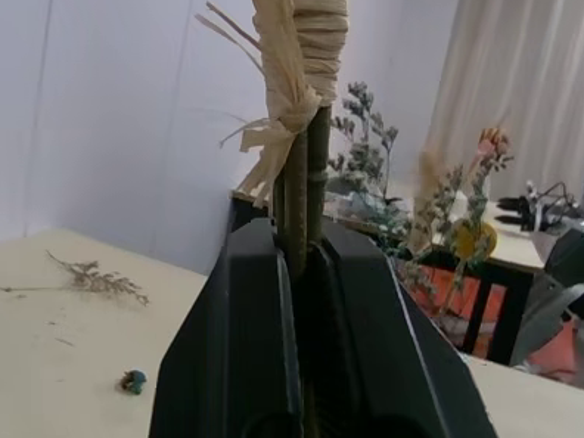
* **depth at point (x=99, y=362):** 50.7 cm
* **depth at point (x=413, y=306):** 7.3 cm
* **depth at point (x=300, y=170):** 8.1 cm
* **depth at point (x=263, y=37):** 7.9 cm
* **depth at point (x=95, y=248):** 80.3 cm
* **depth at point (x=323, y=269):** 7.8 cm
